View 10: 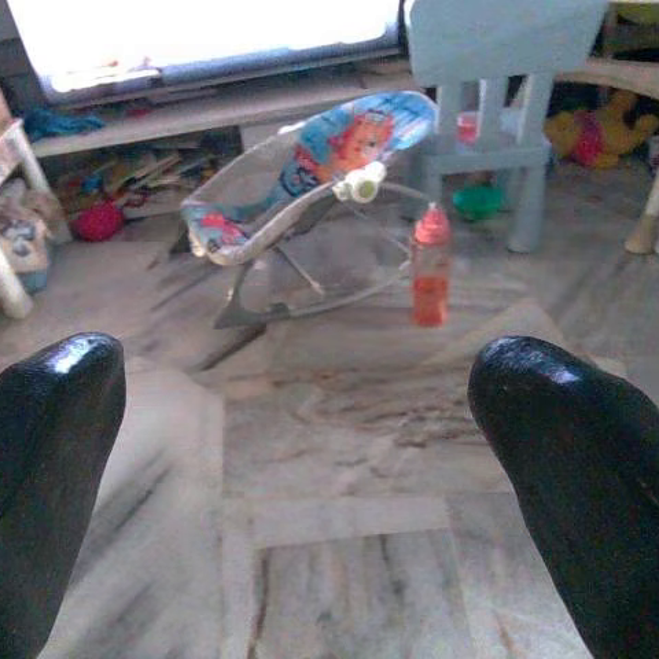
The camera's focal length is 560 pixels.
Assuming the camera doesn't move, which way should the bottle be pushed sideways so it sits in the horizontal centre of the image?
Left.
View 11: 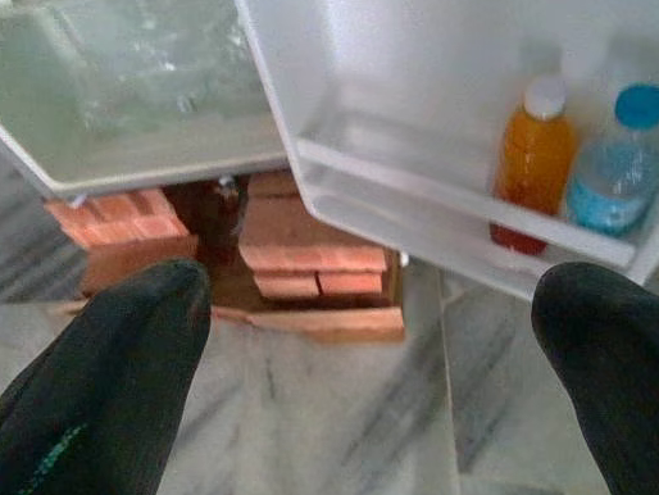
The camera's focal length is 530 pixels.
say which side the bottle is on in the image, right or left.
Right.
